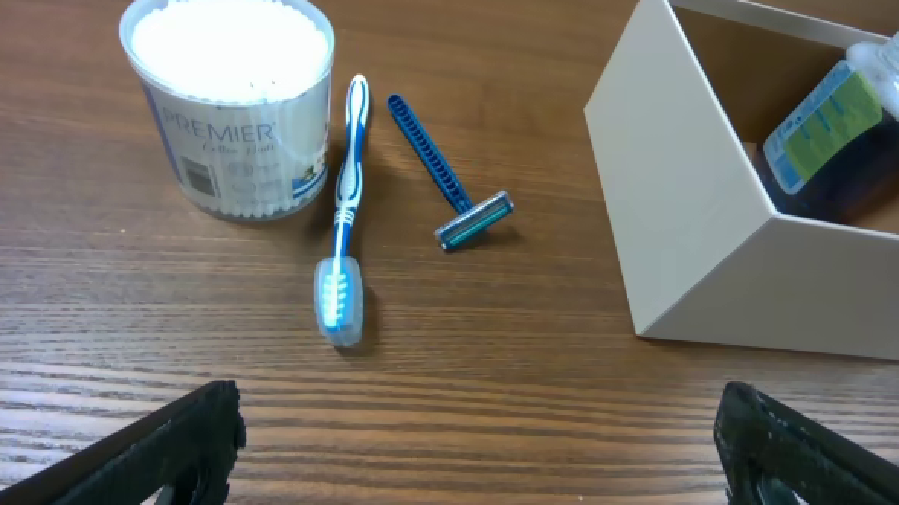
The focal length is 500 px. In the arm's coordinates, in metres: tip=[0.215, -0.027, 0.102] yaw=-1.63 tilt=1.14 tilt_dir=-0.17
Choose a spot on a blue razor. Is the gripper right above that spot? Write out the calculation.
Blue razor: pixel (447, 185)
Where the gripper would land: below the picture
Offset right in the picture ≈ 0.008 m
Offset up in the picture ≈ 0.163 m
Picture right, in the arm's axes = (cos(yaw), sin(yaw)) = (cos(-1.63), sin(-1.63)) = (-0.059, -0.998)
Picture up, in the arm's axes = (-sin(yaw), cos(yaw)) = (0.998, -0.059)
Move = offset right * picture right + offset up * picture up = 0.008 * (-0.059, -0.998) + 0.163 * (0.998, -0.059) = (0.162, -0.018) m
Target = tip + move = (0.215, -0.027) + (0.162, -0.018) = (0.377, -0.045) m
Distance to move = sqrt(0.162^2 + (-0.018)^2) = 0.163 m
Lined up (within 0.02 m)? 0.163 >= 0.02, so no
